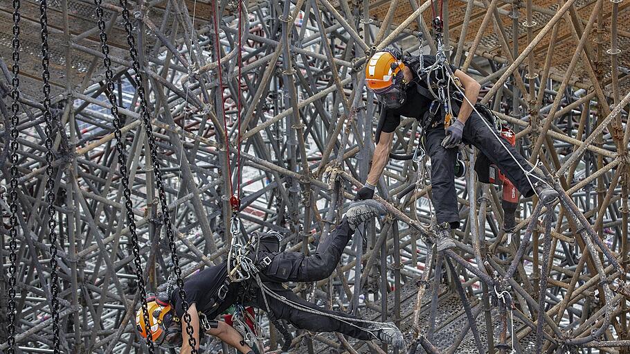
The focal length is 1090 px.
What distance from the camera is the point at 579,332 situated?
45.6 feet

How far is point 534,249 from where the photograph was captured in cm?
1534

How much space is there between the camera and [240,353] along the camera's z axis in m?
14.2

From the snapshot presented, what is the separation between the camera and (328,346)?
1530cm

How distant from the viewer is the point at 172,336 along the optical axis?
12.4 m

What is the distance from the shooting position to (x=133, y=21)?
14.9 m

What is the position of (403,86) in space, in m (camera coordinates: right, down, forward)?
(0.97, -0.99, 11.93)

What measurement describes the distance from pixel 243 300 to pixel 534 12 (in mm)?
7013

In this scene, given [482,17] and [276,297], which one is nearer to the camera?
[276,297]

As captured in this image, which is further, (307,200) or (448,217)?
(307,200)

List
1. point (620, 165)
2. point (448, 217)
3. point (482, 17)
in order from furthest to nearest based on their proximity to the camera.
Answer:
point (482, 17)
point (620, 165)
point (448, 217)

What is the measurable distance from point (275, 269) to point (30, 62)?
626 centimetres

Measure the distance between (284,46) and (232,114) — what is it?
32.2ft

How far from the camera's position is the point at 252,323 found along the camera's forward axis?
1291 centimetres

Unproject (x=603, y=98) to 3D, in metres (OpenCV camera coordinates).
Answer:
(3.73, -1.02, 14.09)

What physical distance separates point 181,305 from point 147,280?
123 inches

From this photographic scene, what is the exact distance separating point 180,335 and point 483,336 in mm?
4652

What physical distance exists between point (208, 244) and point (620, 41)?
22.8 ft

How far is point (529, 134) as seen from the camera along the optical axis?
14750 mm

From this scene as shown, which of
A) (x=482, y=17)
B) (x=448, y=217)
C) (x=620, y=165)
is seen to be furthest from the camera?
(x=482, y=17)

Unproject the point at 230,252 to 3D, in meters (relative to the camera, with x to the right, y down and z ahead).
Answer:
(-0.93, 0.84, 12.11)

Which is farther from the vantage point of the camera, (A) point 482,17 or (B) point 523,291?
(A) point 482,17

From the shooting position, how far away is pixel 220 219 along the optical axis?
2050cm
